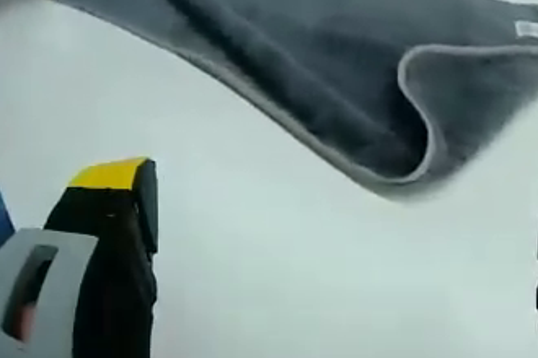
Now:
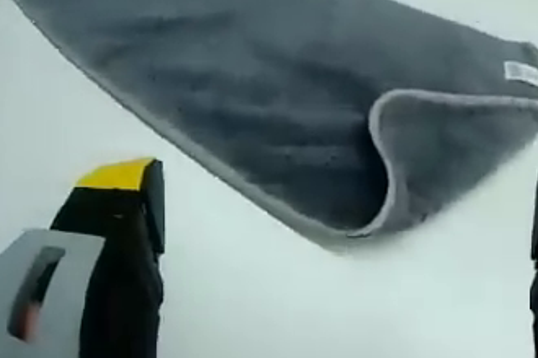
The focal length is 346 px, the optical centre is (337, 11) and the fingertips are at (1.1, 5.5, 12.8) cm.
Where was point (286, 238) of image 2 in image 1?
[333, 187]
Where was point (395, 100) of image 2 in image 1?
[417, 57]
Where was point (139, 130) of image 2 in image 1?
[183, 107]
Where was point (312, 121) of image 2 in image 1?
[341, 83]
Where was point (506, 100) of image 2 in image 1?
[519, 48]
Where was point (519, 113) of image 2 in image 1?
[533, 60]
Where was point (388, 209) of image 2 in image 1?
[431, 155]
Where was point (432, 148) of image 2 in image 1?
[459, 97]
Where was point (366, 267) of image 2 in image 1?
[416, 213]
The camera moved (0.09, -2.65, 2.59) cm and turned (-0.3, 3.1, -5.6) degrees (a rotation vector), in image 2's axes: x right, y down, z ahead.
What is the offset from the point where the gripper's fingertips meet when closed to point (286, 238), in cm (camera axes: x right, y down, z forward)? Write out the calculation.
In image 1: (333, 187)
Lens distortion: too large to triangulate
Estimated depth ≈ 16.6 cm
Right of the camera ≈ -3.0 cm
Down from the camera ≈ 13.1 cm
Offset = (right, down, depth) - fingertips = (-3.0, 13.1, 16.6) - (1.1, 5.5, 12.8) = (-4.1, 7.6, 3.8) cm
Is that point where the fingertips would close? no
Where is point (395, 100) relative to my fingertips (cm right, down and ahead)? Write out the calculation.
In image 1: (417, 57)
Lens distortion: small
With the camera's turn undone = (417, 57) rotated by (0.3, -3.1, 5.6) degrees = (393, 61)
Parallax in y = 61 - 100 = -39 px
Pixels from centre = 61 - 11 = 50 px
Depth = (focal length × move down - pixels from centre × move ahead) / parallax = (346 × (-2.65) - 50 × 2.59) / (-39) = (-916.9 - 129.5) / (-39) = -1046.4 / (-39) = 26.8 cm
Right of the camera ≈ 4.6 cm
Down from the camera ≈ 7.2 cm
Offset = (right, down, depth) - fingertips = (4.6, 7.2, 26.8) - (1.1, 5.5, 12.8) = (3.5, 1.7, 14.0) cm
Is that point where the fingertips would close? no
